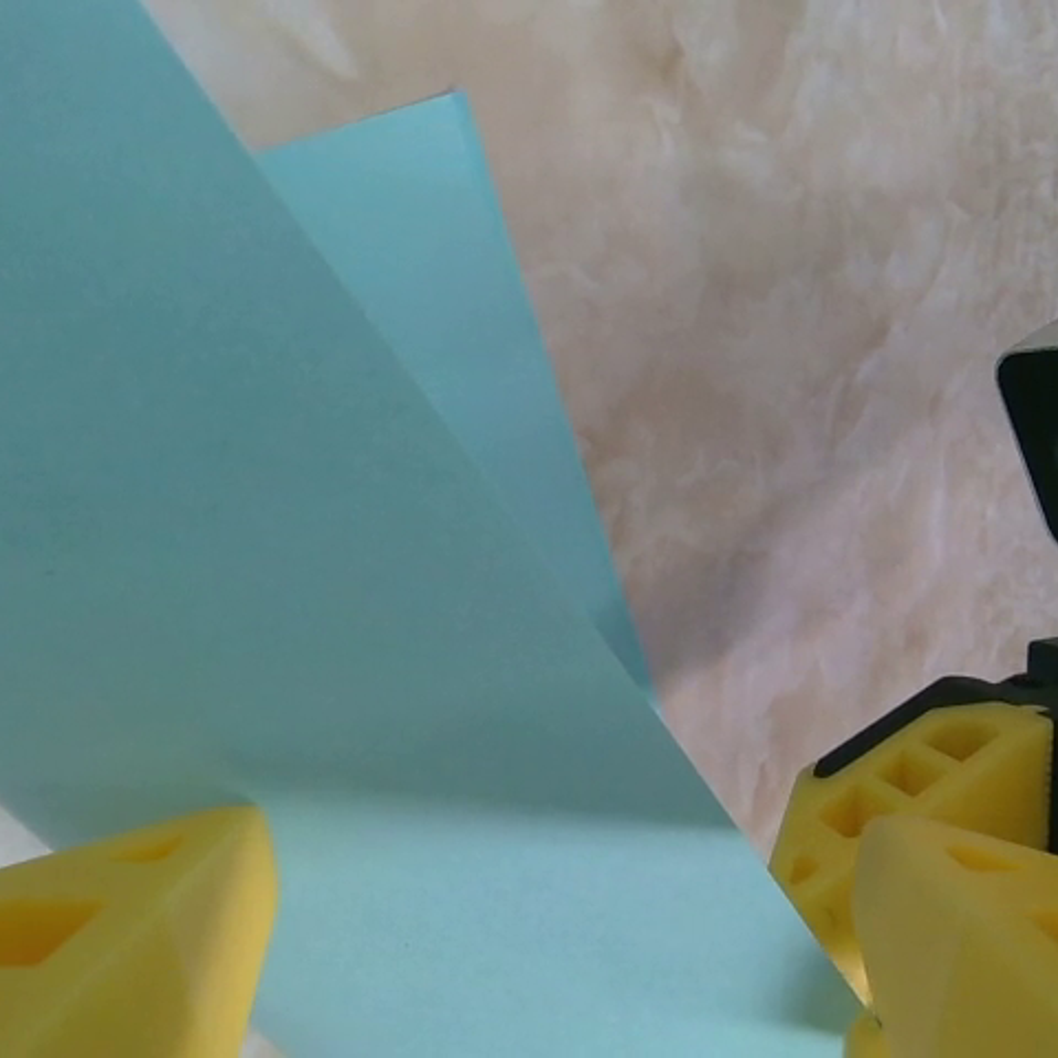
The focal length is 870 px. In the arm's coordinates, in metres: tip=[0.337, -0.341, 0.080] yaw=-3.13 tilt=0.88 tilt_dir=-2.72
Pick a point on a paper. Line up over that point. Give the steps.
Paper: pixel (192, 563)
Spot straight below the gripper: (566, 853)
Error right in the picture ≈ -0.031 m
Error up in the picture ≈ 0.033 m
Picture right, in the arm's axes = (cos(yaw), sin(yaw)) = (cos(-3.13), sin(-3.13)) = (-1.000, -0.012)
Picture up, in the arm's axes = (-sin(yaw), cos(yaw)) = (0.012, -1.000)
Move = error right × picture right + error up × picture up = -0.031 × (-1.000, -0.012) + 0.033 × (0.012, -1.000) = (0.031, -0.033) m
Goal = tip + move = (0.337, -0.341) + (0.031, -0.033) = (0.368, -0.374) m
Distance to move = √(0.031² + (-0.033)²) = 0.045 m
Lined up already (within 0.02 m)? 0.045 ≥ 0.02, so no
